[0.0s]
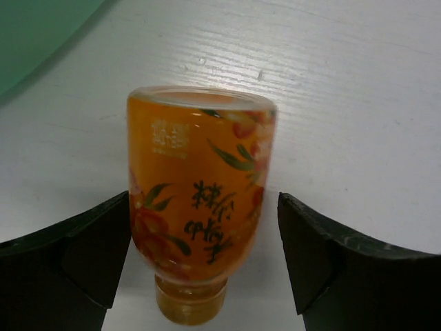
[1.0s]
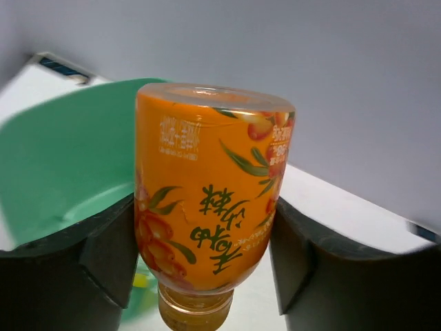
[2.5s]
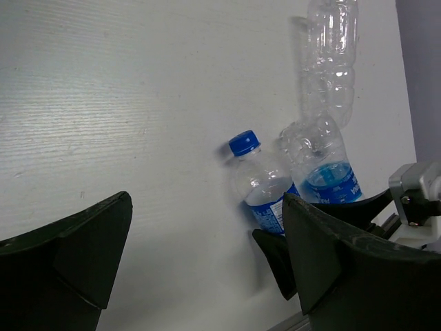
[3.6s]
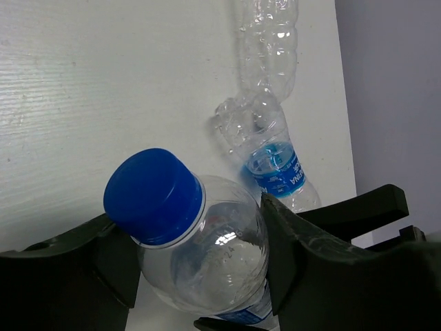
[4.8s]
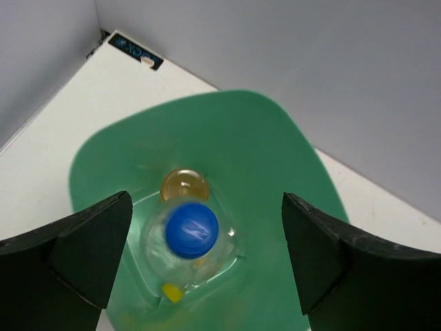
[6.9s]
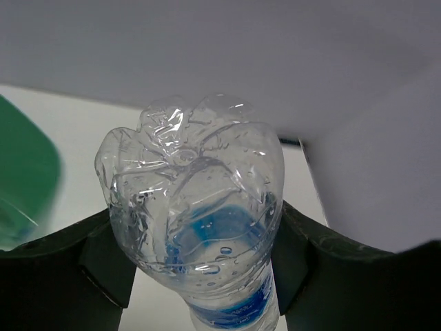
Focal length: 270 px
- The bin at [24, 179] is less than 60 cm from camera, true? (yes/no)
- Yes.
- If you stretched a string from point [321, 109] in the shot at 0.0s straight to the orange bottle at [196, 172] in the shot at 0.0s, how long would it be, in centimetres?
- Approximately 10 cm.
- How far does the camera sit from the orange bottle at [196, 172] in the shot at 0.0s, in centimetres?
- It's roughly 10 cm from the lens.
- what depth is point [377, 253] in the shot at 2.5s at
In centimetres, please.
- Estimated at 7 cm.
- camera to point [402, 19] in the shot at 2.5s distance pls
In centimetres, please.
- Approximately 62 cm.
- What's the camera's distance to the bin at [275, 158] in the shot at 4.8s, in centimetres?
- Around 30 cm.
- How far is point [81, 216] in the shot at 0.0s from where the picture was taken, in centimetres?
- 11 cm, roughly.
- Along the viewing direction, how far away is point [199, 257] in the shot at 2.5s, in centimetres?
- About 29 cm from the camera.
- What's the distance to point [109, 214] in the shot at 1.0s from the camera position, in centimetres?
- Depth: 11 cm.
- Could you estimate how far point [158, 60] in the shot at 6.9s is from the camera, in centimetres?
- Roughly 48 cm.
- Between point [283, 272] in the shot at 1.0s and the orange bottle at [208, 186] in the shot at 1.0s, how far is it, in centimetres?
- 5 cm or so.
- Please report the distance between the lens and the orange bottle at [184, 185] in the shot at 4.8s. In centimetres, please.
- Approximately 34 cm.
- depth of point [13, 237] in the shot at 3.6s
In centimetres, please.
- The depth is 17 cm.
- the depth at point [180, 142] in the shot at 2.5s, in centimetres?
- It's roughly 29 cm from the lens.
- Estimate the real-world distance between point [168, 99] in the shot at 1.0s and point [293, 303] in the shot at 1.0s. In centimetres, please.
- Best guess: 8 cm.
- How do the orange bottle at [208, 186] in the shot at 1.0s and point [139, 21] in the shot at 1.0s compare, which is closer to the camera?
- The orange bottle at [208, 186] in the shot at 1.0s.
